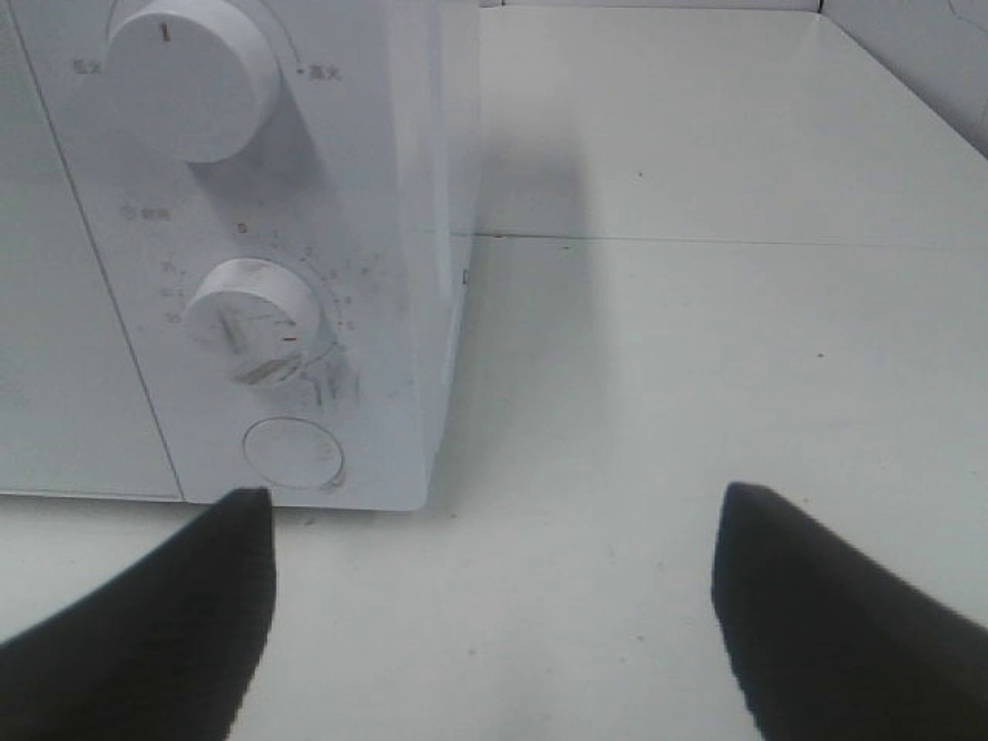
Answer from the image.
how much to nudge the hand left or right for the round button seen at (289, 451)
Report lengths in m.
Maybe 0.07 m left.

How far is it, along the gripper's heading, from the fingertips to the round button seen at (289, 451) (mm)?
Estimated 144 mm.

